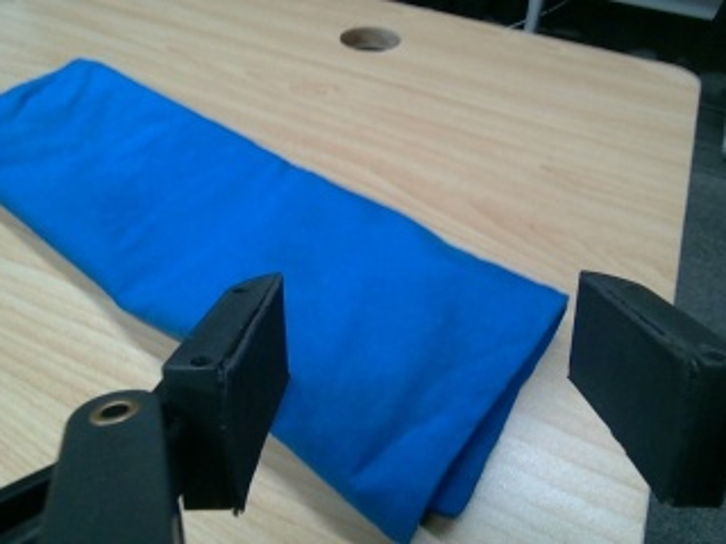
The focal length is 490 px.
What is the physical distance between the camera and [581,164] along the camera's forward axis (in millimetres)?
290

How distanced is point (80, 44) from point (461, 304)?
0.374m

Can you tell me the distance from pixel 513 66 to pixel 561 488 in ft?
1.052

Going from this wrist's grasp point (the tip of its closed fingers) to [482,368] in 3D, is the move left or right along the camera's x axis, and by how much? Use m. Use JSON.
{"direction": "right", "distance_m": 0.028}

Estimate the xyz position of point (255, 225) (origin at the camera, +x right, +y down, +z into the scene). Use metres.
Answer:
(-0.050, -0.021, 0.230)

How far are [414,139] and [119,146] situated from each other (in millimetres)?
167

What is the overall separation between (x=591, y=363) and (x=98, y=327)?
19.0cm

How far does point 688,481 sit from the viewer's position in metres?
0.069

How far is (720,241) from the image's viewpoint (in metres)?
1.230

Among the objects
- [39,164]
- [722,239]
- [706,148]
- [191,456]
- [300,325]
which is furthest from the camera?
[706,148]

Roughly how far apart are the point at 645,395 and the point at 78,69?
0.356 metres

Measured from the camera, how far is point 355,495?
14.8 centimetres

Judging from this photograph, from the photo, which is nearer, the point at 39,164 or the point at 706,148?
the point at 39,164

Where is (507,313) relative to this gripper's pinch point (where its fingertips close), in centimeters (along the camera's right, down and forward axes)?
(4.1, 0.9, 7.2)

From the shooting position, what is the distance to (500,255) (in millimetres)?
237

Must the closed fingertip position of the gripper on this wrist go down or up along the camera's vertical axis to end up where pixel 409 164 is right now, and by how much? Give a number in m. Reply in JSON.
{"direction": "up", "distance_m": 0.069}

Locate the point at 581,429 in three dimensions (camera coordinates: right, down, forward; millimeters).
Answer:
(80, 58, 177)

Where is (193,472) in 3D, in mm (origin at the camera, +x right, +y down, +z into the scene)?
(-24, 29, 72)

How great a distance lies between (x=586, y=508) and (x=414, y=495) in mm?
61

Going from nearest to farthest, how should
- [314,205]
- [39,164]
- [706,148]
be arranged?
[314,205] → [39,164] → [706,148]

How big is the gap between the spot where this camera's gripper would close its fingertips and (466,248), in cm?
13.5

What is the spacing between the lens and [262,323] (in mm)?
85

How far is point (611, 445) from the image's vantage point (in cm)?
17.3

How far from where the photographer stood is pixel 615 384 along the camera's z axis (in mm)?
83

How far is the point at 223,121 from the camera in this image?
314 mm

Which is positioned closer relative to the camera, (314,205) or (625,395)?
(625,395)

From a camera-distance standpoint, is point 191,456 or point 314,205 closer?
point 191,456
